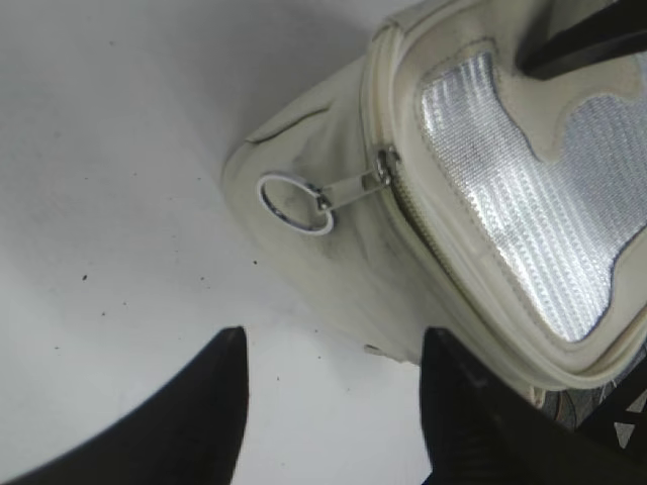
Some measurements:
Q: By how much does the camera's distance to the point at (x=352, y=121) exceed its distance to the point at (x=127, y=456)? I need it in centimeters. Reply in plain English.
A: The front-to-back separation from the point at (x=127, y=456) back to the point at (x=352, y=121) is 8.4 centimetres.
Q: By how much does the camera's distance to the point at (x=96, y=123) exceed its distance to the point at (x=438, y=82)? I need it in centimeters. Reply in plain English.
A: The front-to-back separation from the point at (x=438, y=82) back to the point at (x=96, y=123) is 8.4 centimetres.
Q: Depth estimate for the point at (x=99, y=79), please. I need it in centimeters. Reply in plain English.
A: The point at (x=99, y=79) lies at roughly 24.4 centimetres from the camera.
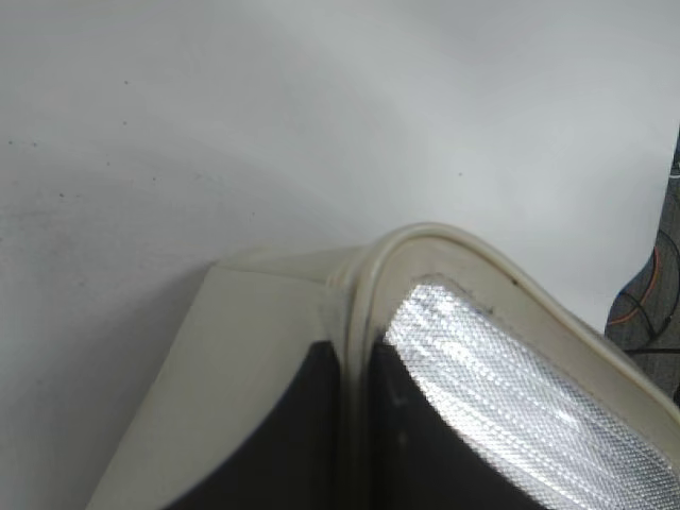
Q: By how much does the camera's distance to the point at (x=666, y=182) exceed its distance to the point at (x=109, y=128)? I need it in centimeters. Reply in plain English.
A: The front-to-back separation from the point at (x=109, y=128) back to the point at (x=666, y=182) is 13.0 centimetres.
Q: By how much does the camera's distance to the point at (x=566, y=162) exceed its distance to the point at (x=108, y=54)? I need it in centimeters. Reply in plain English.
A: The front-to-back separation from the point at (x=108, y=54) back to the point at (x=566, y=162) is 9.4 centimetres.
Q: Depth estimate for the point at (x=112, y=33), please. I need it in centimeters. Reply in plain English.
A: The point at (x=112, y=33) lies at roughly 25.3 centimetres from the camera.
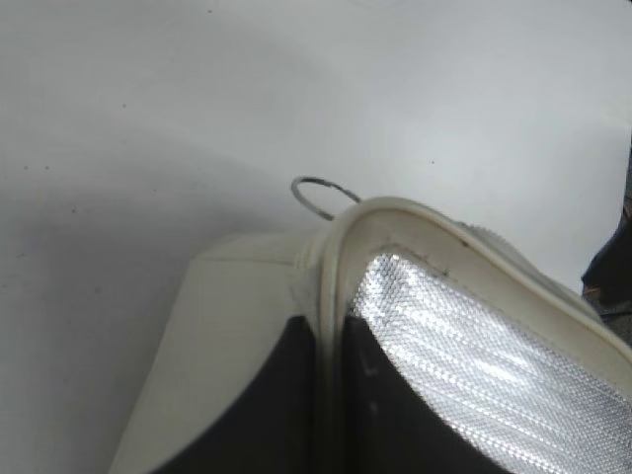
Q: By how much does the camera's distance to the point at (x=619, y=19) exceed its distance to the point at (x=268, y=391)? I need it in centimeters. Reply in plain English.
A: The front-to-back separation from the point at (x=268, y=391) back to the point at (x=619, y=19) is 31.4 centimetres.
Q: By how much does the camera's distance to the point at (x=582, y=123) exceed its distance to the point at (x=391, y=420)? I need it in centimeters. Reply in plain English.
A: The front-to-back separation from the point at (x=391, y=420) back to the point at (x=582, y=123) is 29.0 centimetres.
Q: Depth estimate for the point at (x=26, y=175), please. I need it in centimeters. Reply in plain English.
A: The point at (x=26, y=175) lies at roughly 23.9 centimetres from the camera.
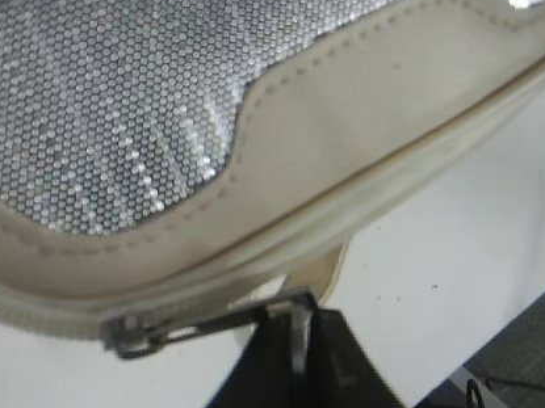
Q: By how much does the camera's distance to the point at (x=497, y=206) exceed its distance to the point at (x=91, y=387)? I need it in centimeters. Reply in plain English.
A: The front-to-back separation from the point at (x=91, y=387) back to the point at (x=497, y=206) is 5.6 centimetres.
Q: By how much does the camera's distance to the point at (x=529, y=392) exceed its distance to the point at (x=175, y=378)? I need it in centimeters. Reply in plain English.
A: The front-to-back separation from the point at (x=175, y=378) back to the point at (x=529, y=392) is 107.3 centimetres.
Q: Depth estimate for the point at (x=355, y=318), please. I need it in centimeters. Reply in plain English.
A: The point at (x=355, y=318) lies at roughly 28.1 centimetres from the camera.
